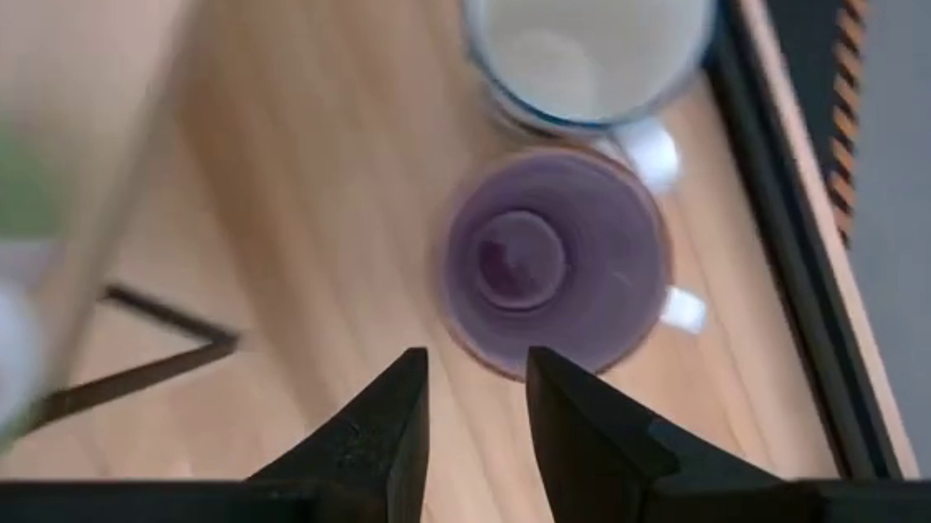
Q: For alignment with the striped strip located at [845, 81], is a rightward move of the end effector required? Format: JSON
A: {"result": true}
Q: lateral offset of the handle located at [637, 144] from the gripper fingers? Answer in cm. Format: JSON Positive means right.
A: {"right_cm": 6.6}
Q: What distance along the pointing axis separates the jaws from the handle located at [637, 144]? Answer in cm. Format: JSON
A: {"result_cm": 10.8}
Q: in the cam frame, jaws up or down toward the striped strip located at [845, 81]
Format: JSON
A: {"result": "up"}
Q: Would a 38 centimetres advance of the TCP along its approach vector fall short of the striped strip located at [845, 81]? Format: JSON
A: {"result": false}
